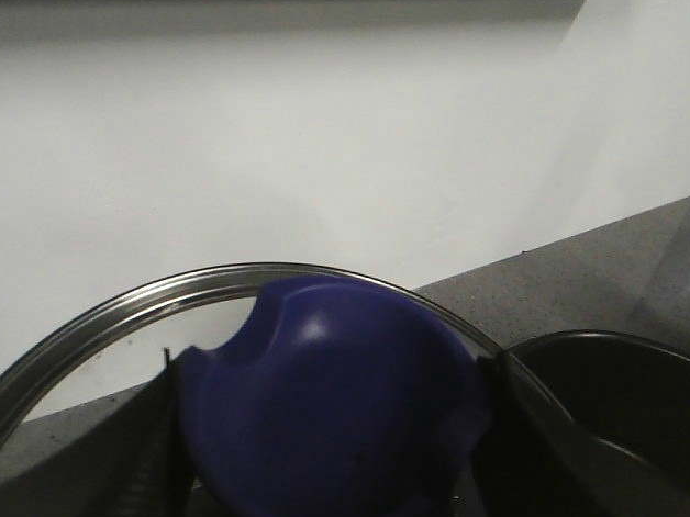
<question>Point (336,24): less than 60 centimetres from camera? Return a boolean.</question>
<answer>True</answer>
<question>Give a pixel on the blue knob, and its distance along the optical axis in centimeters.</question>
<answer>(333,407), 10.9 centimetres</answer>
